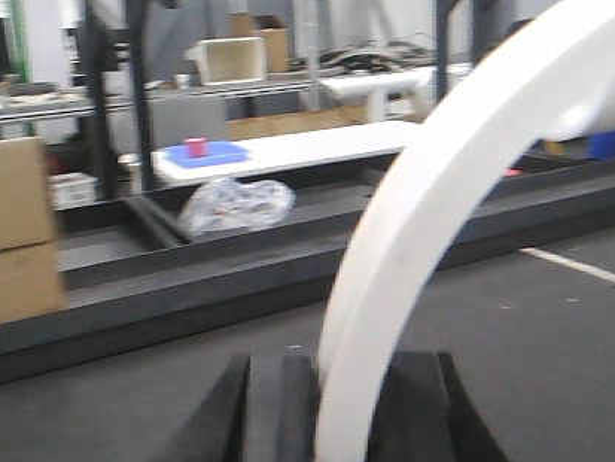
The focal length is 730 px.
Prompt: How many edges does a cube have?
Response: A cube has 12 edges.

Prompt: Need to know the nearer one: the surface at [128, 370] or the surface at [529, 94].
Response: the surface at [529, 94]

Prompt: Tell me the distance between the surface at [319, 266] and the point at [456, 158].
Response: 36.7 inches

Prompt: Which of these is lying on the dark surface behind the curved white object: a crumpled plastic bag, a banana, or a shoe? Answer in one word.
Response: Bag

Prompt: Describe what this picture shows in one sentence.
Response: A thick, curved white object fills the foreground above dark gripper fingers, with a dark work surface, clear plastic, cardboard boxes and cluttered tables behind it.

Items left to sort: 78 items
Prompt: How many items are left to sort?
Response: There are 78 items left to sort.

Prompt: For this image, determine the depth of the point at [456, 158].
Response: 4.0 inches

